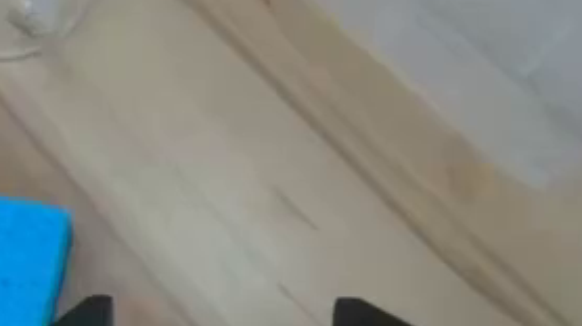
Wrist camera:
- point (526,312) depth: 10 in.
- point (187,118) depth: 10 in.
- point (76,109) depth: 10 in.
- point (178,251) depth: 9 in.
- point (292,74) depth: 11 in.
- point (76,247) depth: 9 in.
